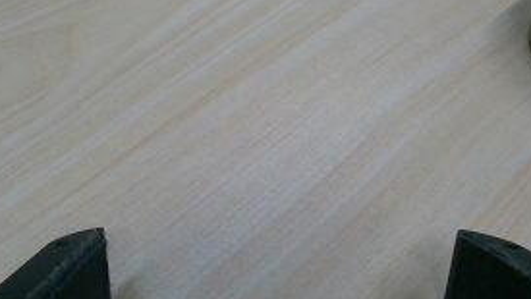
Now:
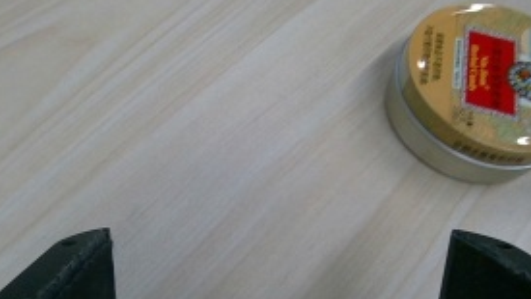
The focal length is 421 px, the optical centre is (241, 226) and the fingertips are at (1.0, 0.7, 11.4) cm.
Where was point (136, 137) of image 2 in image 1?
[248, 70]
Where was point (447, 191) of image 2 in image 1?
out of view
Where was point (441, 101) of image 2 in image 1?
out of view
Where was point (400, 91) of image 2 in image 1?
out of view
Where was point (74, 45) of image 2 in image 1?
out of view
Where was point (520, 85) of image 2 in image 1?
out of view
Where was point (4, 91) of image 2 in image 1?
[112, 25]
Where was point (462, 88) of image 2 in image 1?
out of view
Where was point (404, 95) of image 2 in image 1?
out of view
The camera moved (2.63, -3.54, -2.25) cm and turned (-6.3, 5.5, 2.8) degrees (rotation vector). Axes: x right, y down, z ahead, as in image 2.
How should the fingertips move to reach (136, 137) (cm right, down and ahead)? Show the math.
Same point in image 1: (248, 70)
Lens distortion: small
With the camera's turn undone = (248, 70) rotated by (6.3, -5.5, -2.8) degrees = (198, 15)
Disparity in y = 15 - 137 = -122 px
Pixels from centre = 15 - 226 = -211 px
Depth = (focal length × move down - pixels from centre × move ahead) / disparity = (421 × (-3.54) - (-211) × (-2.25)) / (-122) = (-1490.34 - 474.75) / (-122) = -1965.09 / (-122) = 16.1 cm
Right of the camera = (x - centre x) × depth / focal length = (136 - 241) × 16.1 / 421 = -4.0 cm
Down from the camera = (y - centre y) × depth / focal length = (137 - 226) × 16.1 / 421 = -3.4 cm
Offset = (right, down, depth) - fingertips = (-4.0, -3.4, 16.1) - (1.0, 0.7, 11.4) = (-5.0, -4.1, 4.7) cm
Between the fingers? no
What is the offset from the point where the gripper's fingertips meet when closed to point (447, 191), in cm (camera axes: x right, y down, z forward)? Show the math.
Same point in image 1: out of view, so can't triangulate
Depth by eye ≈ 16.0 cm
Right of the camera = (x - centre x) × depth / focal length = (447 - 241) × 16.0 / 421 = 7.8 cm
Down from the camera = (y - centre y) × depth / focal length = (191 - 226) × 16.0 / 421 = -1.3 cm
Offset = (right, down, depth) - fingertips = (7.8, -1.3, 16.0) - (1.0, 0.7, 11.4) = (6.8, -2.0, 4.6) cm
Between the fingers? no
